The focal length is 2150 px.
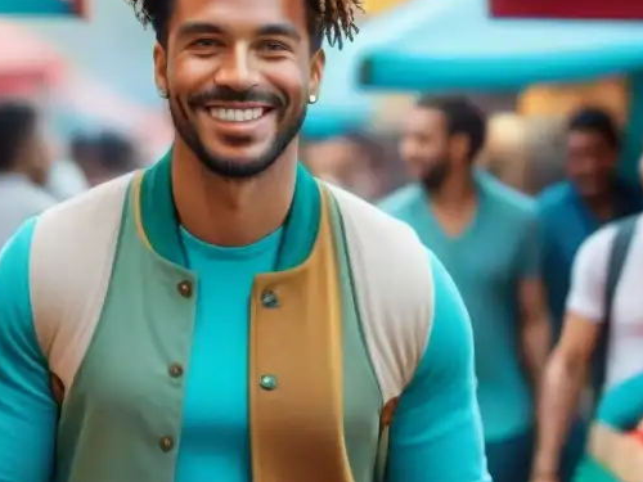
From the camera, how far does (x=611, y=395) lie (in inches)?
282

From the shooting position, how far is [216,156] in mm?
3128

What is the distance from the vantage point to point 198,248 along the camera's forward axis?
10.7ft

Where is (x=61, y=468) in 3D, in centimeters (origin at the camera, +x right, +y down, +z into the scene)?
(-39, 34, 325)

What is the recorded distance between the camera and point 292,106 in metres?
3.15

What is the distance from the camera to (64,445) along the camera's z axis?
10.6 ft

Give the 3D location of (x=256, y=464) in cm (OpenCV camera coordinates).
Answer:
(-10, 33, 316)

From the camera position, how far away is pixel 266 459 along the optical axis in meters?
3.16

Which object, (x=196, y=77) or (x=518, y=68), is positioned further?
(x=518, y=68)

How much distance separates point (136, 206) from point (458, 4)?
907 centimetres

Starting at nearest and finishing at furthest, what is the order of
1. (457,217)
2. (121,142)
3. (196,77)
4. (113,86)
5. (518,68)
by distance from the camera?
(196,77), (457,217), (518,68), (121,142), (113,86)

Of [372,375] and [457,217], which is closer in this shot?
[372,375]

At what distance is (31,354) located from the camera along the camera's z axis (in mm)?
3203

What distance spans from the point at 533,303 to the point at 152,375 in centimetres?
479

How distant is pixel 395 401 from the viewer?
3.26m

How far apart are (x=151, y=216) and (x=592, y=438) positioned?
4461mm

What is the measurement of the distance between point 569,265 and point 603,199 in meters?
0.43

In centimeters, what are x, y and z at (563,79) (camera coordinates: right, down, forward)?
(135, -90, 1205)

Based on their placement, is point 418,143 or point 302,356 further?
point 418,143

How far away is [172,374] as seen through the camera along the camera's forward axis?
10.3 feet

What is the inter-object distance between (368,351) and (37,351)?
49 cm

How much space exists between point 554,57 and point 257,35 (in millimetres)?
8408

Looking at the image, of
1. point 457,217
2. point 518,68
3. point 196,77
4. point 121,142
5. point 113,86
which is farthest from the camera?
point 113,86
